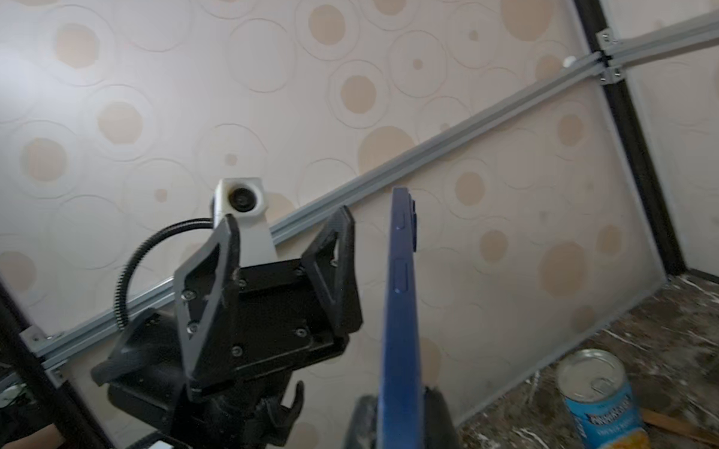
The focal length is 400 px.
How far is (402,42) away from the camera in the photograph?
64.5 cm

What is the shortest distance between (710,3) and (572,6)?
231mm

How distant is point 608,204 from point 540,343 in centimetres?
28.9

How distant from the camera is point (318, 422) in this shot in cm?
74.3

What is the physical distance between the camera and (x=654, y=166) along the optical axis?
706 mm

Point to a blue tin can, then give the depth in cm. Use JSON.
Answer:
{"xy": [604, 414], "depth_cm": 47.2}

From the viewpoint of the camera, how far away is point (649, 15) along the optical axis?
0.57 metres

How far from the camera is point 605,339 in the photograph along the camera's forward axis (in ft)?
2.26

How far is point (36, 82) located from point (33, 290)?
0.919 feet

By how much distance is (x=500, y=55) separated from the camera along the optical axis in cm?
66.9

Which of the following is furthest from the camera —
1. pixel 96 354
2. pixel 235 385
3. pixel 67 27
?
pixel 96 354

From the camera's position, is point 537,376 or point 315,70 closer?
point 315,70

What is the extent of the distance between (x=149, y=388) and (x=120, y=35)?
1.653 feet

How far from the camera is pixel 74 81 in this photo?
1.985 ft

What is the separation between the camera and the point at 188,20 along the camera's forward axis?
60.5cm

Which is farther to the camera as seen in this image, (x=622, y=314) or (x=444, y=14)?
(x=622, y=314)

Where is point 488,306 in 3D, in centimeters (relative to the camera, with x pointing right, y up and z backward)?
(24.6, -14.1, -74.7)

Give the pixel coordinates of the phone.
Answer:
[402, 303]

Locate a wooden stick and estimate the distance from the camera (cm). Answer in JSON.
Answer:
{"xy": [679, 427], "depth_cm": 49.9}

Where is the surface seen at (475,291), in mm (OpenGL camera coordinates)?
(218, -113, -738)
